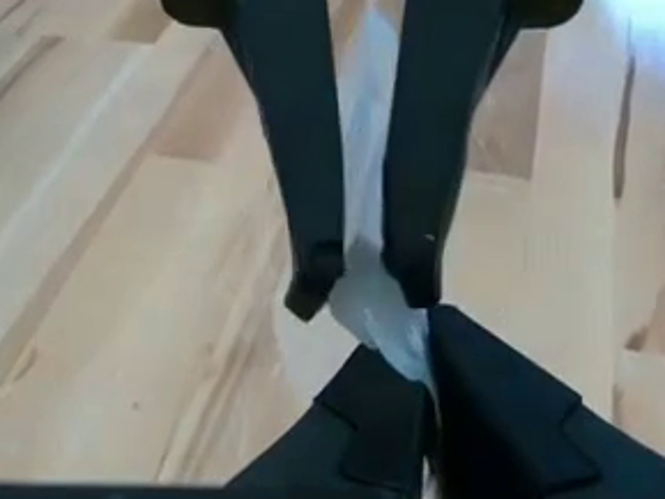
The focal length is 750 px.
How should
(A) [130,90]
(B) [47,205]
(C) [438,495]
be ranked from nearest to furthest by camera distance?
(C) [438,495]
(B) [47,205]
(A) [130,90]

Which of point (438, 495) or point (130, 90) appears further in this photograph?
point (130, 90)

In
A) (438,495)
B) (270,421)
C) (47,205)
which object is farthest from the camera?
(47,205)

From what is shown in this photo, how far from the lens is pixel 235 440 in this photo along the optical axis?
0.315 meters

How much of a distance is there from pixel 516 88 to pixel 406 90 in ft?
1.296

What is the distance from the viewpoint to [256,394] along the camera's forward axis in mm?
329

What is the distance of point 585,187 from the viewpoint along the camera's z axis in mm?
405

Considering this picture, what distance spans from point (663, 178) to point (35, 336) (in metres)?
0.337

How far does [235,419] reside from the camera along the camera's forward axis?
321 millimetres

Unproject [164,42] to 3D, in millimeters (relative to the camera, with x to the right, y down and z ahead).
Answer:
(-118, -146, 516)

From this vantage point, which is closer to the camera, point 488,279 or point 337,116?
point 337,116

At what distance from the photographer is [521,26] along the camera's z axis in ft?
0.472

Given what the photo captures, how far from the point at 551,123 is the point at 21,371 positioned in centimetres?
31.8

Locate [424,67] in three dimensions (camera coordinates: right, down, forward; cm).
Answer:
(1.2, -2.3, 9.4)

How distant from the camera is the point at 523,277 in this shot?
14.41 inches

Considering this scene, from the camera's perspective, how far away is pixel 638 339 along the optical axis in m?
0.339

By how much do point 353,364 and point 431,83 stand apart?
1.43 inches

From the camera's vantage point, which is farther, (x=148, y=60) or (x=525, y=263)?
(x=148, y=60)

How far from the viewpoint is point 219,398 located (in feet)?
1.076

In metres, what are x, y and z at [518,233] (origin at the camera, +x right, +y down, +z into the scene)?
(0.096, -0.009, 0.384)

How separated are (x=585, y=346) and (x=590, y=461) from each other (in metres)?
0.293

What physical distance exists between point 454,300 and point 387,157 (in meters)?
0.273

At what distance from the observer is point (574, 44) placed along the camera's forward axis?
49.2 centimetres
